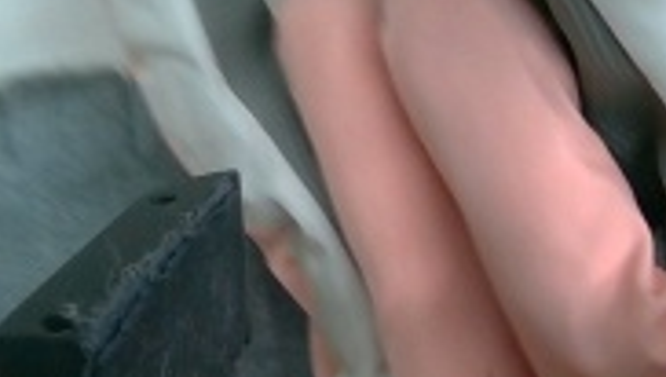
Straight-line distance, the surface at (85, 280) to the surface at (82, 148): 12.4 cm.
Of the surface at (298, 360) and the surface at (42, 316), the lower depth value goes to the surface at (42, 316).
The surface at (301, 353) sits 17.9 cm from the camera.
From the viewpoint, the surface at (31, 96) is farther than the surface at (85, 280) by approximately 12.1 cm.
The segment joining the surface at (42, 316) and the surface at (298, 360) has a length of 11.3 cm.
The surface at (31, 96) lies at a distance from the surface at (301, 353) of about 8.6 cm.
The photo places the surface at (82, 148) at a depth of 19.3 cm.
